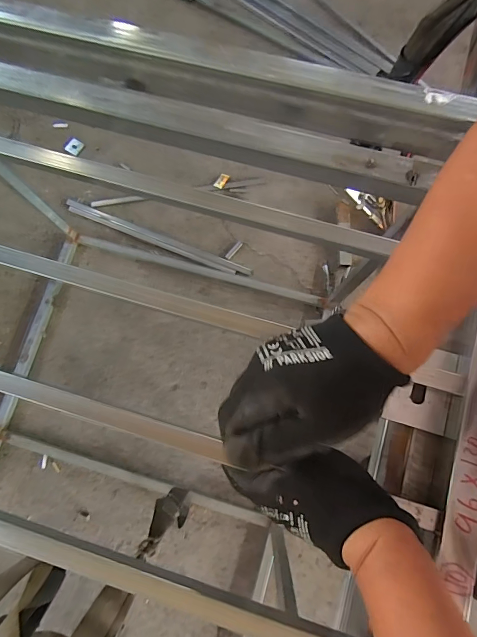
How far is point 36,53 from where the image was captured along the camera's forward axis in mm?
436

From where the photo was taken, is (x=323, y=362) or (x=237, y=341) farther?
(x=237, y=341)

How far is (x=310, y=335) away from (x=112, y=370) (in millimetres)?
1155

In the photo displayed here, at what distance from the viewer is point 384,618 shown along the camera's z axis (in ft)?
0.740

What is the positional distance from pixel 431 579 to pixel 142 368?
1.144 m

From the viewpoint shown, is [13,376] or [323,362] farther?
[13,376]

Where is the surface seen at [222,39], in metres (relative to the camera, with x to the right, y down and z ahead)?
(-0.067, -1.183, 1.559)

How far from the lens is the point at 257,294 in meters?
1.323

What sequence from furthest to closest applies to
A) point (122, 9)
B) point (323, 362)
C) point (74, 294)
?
point (122, 9)
point (74, 294)
point (323, 362)

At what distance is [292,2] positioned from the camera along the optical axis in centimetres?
154.9

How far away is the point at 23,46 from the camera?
42.9 cm

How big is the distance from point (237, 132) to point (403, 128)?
0.214 metres

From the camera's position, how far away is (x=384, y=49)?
59.60 inches

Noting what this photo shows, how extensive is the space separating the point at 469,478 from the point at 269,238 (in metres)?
1.150

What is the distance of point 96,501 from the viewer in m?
1.215

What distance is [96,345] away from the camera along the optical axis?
52.04 inches

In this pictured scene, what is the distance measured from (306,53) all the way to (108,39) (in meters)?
1.451

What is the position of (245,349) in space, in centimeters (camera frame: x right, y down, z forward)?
(2.5, 10.4, 125.5)

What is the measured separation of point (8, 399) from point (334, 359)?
1.341 meters

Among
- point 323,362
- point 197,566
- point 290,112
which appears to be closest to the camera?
point 323,362

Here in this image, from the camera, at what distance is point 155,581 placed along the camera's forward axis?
31.7cm

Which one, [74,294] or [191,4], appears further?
[191,4]

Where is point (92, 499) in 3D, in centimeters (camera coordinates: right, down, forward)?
(-48.4, 59.7, 121.6)
